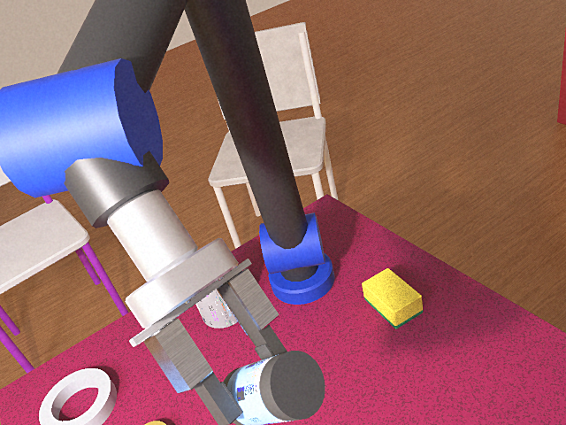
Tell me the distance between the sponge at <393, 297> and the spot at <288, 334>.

18 centimetres

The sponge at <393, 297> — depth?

81 centimetres

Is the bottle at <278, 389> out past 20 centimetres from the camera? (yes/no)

yes

